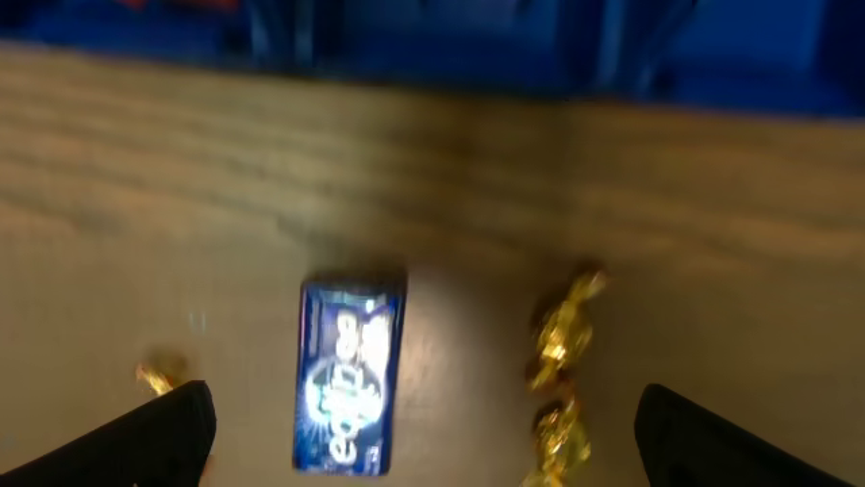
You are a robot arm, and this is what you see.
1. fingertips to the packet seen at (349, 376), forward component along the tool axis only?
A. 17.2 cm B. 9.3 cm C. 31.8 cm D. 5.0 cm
D.
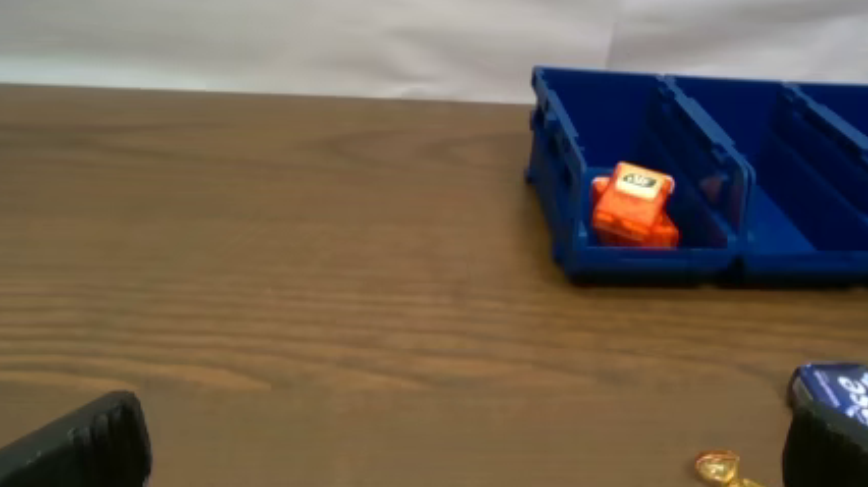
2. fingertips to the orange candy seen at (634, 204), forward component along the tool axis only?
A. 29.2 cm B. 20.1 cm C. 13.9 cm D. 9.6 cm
A.
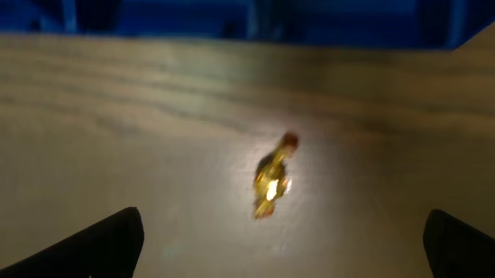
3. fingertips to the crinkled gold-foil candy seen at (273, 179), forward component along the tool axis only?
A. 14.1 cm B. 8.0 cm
B.
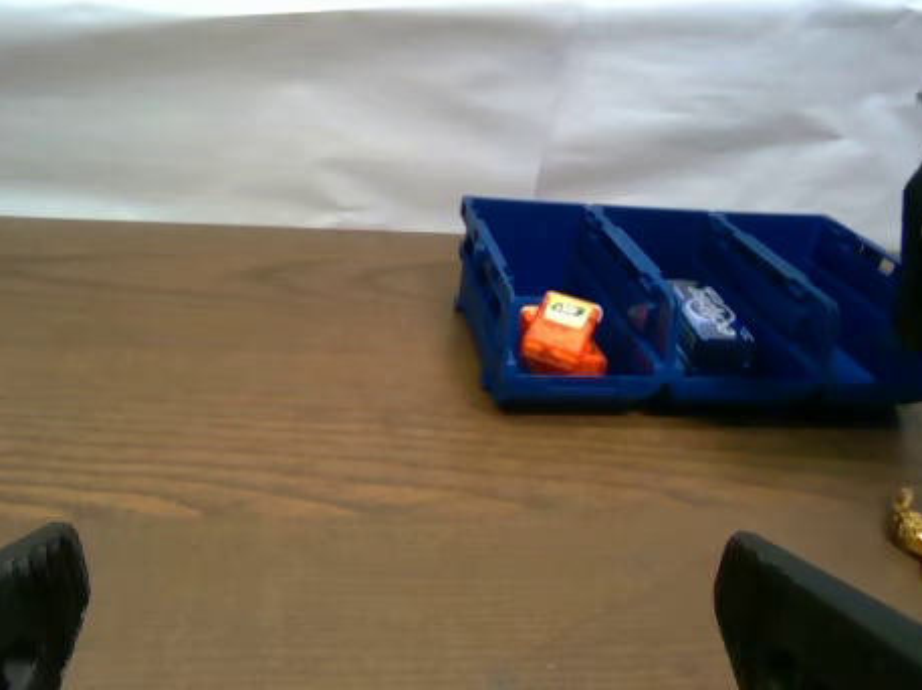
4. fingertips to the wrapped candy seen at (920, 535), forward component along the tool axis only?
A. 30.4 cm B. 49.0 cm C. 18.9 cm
C.
